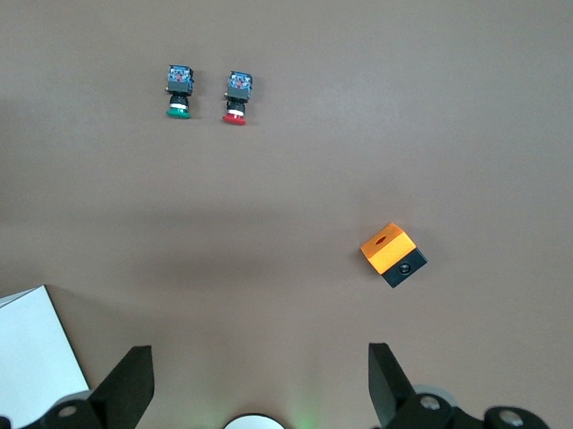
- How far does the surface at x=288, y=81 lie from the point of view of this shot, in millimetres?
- It's about 609 millimetres away.
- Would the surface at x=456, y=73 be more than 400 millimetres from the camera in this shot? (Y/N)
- Y.
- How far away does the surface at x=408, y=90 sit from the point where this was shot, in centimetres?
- The depth is 60.6 centimetres.
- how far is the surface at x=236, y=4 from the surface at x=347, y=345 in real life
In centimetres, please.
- About 62.7 centimetres.
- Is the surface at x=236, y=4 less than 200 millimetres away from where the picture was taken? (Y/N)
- N.
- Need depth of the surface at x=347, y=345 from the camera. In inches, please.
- It's about 27.2 inches away.
